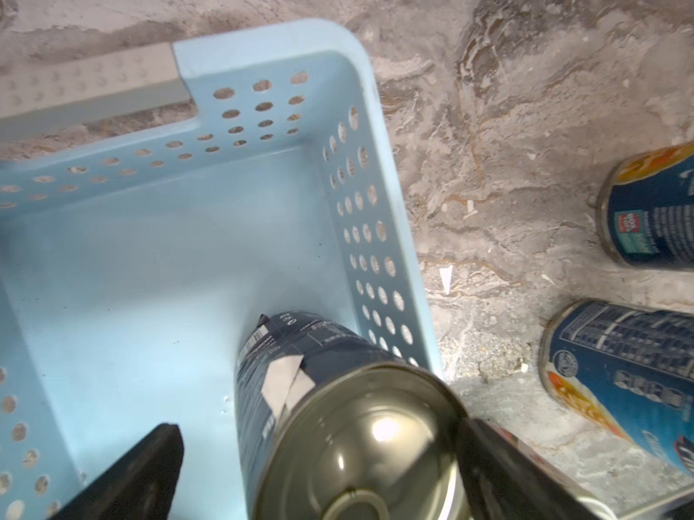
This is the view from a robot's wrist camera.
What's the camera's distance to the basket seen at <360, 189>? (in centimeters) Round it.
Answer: Close to 13 centimeters.
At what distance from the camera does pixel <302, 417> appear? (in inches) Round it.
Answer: It's about 3 inches away.
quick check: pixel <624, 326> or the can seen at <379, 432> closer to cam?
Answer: The closer one is the can seen at <379, 432>.
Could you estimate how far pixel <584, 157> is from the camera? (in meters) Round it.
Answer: 0.23 meters or so.
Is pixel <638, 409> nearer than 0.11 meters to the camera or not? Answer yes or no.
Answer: No
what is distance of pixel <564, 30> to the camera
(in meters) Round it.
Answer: Looks like 0.22 meters.
